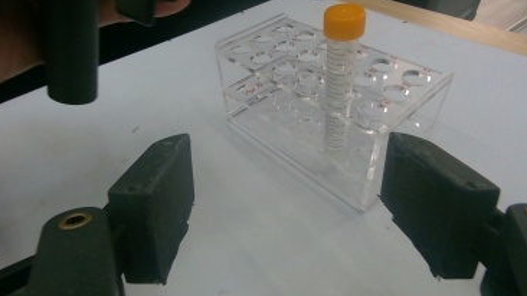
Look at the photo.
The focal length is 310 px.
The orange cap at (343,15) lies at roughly 0.154 m from the camera.
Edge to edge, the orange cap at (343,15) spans 0.019 m.
